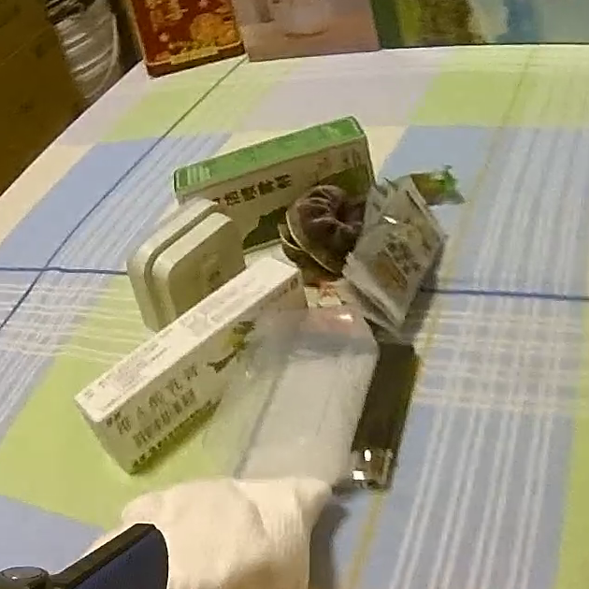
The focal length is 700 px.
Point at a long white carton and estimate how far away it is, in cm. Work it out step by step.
Position in the image: (190, 373)
Edge pixels: (172, 322), (225, 388)
Size in pixels = sqrt((225 - 172)^2 + (388 - 322)^2) = 85 px
True size: about 4.3 cm
Distance = focal length * true size / size in pixels = 700 * 4.3 / 85 = 35.4 cm
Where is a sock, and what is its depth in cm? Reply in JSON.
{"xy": [237, 577], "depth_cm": 22.5}
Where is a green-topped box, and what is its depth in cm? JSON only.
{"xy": [275, 166], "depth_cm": 39.3}
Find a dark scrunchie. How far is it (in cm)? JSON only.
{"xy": [322, 226], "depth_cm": 37.2}
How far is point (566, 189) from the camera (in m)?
0.419
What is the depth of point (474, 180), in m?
0.440
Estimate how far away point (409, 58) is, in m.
0.591
